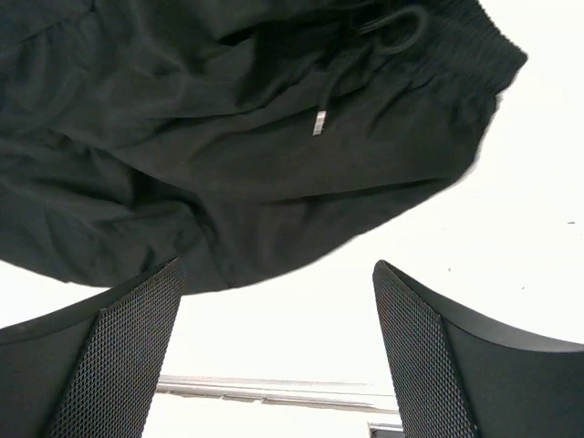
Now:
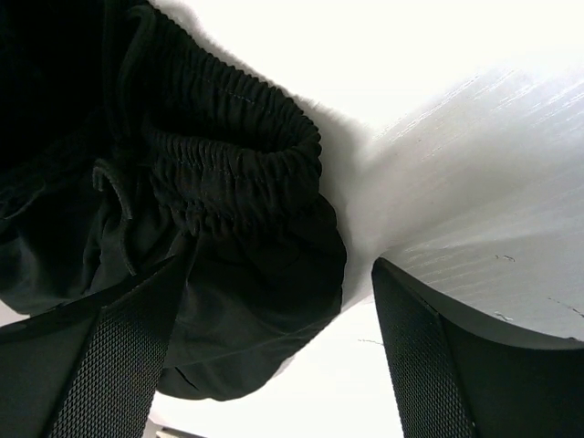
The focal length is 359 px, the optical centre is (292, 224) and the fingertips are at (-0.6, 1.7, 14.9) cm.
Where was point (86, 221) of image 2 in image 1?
[289, 61]
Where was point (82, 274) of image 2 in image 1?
[265, 93]
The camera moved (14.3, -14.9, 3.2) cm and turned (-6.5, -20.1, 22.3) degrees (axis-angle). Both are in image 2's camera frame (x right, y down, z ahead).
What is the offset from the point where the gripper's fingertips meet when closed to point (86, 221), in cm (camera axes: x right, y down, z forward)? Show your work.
Same point in image 1: (289, 61)
Lens distortion: small
Without the rotation = (289, 61) rotated by (6.5, 20.1, -22.3) degrees = (342, -7)
Disparity in x = 342 - 86 = 256 px
Pixels from centre = 342 - 292 = 50 px
Depth = (focal length * move right - pixels from centre * move ahead) / disparity = (359 * 14.3 - 50 * 3.2) / 256 = (5133.7 - 160) / 256 = 4973.7 / 256 = 19.4 cm
Right of the camera ≈ -11.3 cm
Down from the camera ≈ -0.2 cm
Offset = (right, down, depth) - fingertips = (-11.3, -0.2, 19.4) - (-0.6, 1.7, 14.9) = (-10.7, -1.9, 4.5) cm
Would the fingertips close on that exact spot? no
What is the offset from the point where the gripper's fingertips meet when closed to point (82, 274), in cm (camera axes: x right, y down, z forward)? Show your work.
Same point in image 1: (265, 93)
Lens distortion: small
Without the rotation = (265, 93) rotated by (6.5, 20.1, -22.3) degrees = (332, 40)
Disparity in x = 332 - 82 = 250 px
Pixels from centre = 332 - 292 = 40 px
Depth = (focal length * move right - pixels from centre * move ahead) / disparity = (359 * 14.3 - 40 * 3.2) / 250 = (5133.7 - 128) / 250 = 5005.7 / 250 = 20.0 cm
Right of the camera = (x - centre x) * depth / focal length = (82 - 292) * 20.0 / 359 = -11.7 cm
Down from the camera = (y - centre y) * depth / focal length = (274 - 224) * 20.0 / 359 = 2.8 cm
Offset = (right, down, depth) - fingertips = (-11.7, 2.8, 20.0) - (-0.6, 1.7, 14.9) = (-11.1, 1.1, 5.1) cm
Would the fingertips close on that exact spot? no
